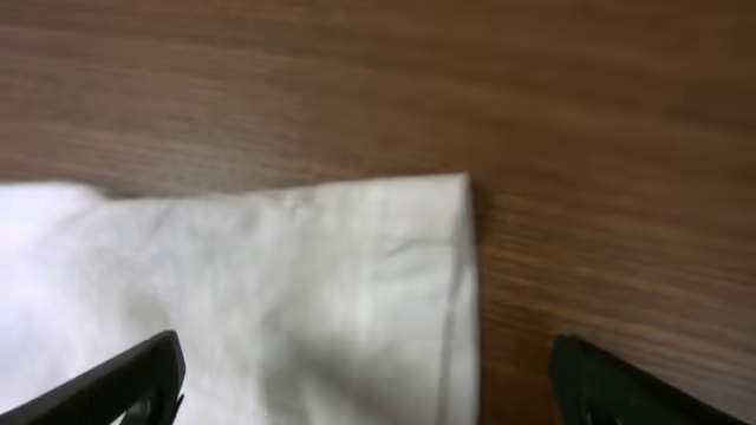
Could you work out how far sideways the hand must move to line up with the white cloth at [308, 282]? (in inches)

It's 0.8 inches to the left.

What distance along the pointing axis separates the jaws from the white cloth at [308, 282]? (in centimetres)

Approx. 2.8 centimetres.

